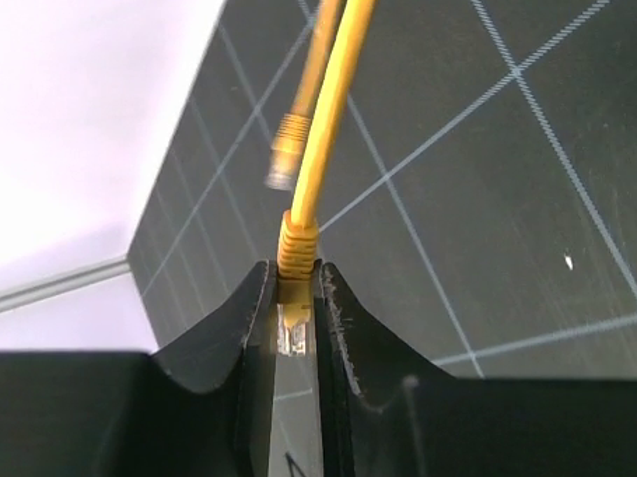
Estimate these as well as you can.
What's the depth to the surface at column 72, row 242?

Depth: 33.4 inches.

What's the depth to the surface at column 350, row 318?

Depth: 4.1 inches.

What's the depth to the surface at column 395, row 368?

Depth: 3.2 inches.

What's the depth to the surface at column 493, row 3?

Depth: 8.7 inches.

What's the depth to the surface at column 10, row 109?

Depth: 18.4 inches.

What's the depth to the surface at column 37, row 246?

Depth: 31.7 inches.

